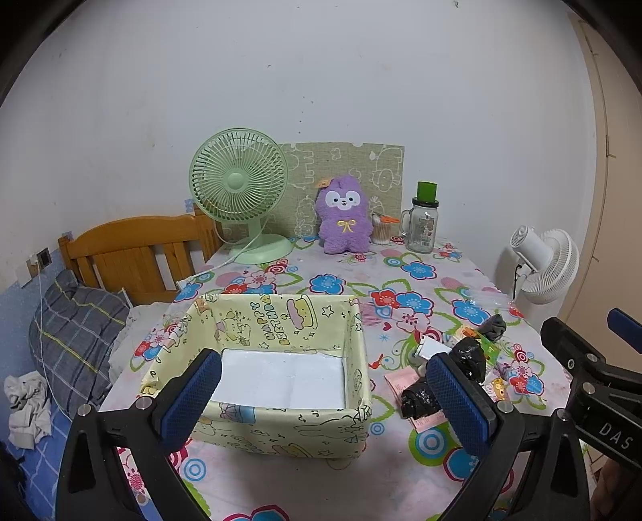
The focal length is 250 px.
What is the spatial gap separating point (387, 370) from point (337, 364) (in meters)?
0.066

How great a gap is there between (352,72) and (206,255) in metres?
0.708

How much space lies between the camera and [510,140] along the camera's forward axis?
561mm

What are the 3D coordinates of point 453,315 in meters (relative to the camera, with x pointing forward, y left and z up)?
(0.387, -0.227, -0.061)

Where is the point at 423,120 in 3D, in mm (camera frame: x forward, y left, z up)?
(569, -294, 470)

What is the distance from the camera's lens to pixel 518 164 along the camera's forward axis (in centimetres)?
60.0

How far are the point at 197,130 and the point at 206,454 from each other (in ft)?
2.559

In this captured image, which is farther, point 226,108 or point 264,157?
point 226,108

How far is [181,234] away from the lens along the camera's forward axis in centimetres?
69.0

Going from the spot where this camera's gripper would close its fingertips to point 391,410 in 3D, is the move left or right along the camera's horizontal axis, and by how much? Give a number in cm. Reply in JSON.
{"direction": "right", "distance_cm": 7.7}

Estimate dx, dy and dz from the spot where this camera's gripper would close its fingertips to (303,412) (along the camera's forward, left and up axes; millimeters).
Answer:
(20, 13, -55)

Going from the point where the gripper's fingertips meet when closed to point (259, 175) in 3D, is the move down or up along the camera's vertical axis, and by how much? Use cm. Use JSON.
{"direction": "up", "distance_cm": 24.8}

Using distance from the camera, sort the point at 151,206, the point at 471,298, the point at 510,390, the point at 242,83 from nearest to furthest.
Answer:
the point at 510,390, the point at 471,298, the point at 242,83, the point at 151,206

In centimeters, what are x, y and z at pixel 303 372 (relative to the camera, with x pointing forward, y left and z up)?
(28.9, 2.4, -11.4)

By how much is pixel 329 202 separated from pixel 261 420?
0.554 m

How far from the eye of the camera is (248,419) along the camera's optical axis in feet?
0.499

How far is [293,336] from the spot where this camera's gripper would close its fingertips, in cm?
17.4

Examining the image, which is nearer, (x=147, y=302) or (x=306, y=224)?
(x=306, y=224)

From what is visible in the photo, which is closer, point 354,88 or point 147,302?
point 354,88

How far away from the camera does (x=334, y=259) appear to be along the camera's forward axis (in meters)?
0.601

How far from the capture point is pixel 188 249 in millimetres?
741

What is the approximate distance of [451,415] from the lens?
7.5 centimetres

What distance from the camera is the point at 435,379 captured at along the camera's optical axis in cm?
9.3

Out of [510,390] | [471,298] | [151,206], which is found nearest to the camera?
[510,390]

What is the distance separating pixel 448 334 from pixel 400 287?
0.500 ft

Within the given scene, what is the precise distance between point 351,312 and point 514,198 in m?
0.847

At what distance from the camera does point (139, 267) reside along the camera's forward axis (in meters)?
0.743
